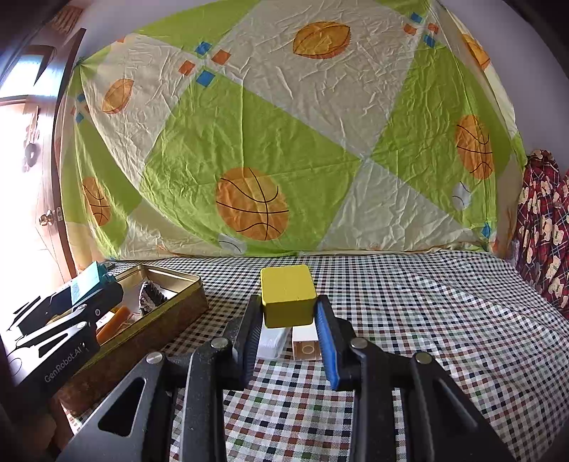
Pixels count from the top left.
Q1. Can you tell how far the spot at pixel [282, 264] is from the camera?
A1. around 46.2 centimetres

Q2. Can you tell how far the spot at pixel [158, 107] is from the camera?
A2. around 38.2 centimetres

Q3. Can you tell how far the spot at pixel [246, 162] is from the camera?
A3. around 41.6 centimetres

